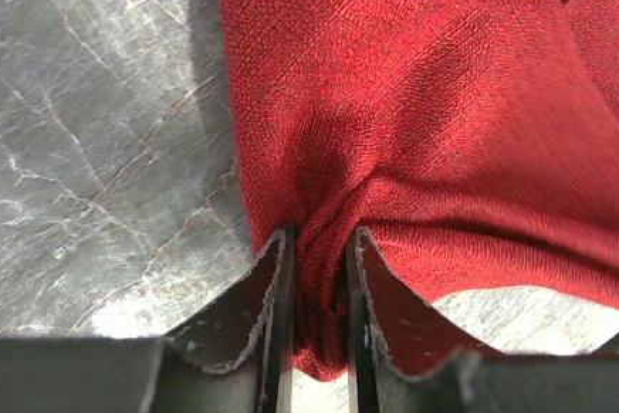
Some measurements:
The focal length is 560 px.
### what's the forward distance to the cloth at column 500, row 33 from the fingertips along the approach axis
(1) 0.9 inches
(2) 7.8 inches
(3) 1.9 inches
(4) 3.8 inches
(3) 1.9 inches

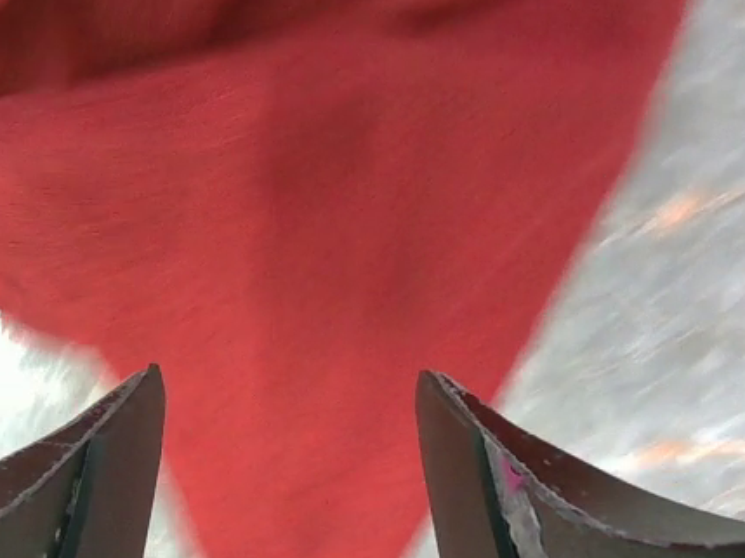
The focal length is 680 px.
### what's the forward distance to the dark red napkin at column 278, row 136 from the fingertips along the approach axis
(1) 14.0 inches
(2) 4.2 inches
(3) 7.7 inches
(2) 4.2 inches

